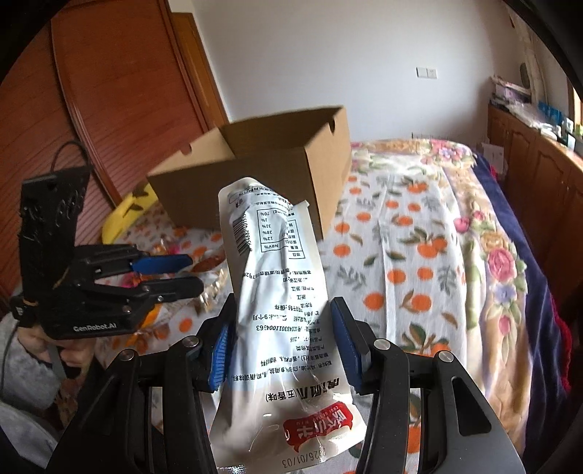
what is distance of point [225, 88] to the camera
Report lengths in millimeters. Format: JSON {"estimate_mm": 1862}
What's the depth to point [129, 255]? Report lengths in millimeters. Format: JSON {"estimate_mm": 174}
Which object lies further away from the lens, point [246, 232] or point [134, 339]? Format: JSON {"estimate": "point [134, 339]"}
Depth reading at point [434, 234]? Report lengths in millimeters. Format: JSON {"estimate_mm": 240}
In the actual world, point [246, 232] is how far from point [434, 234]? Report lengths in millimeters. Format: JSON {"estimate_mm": 244}
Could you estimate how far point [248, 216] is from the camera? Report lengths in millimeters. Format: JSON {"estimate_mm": 119}
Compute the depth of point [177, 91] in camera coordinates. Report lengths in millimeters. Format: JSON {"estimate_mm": 915}
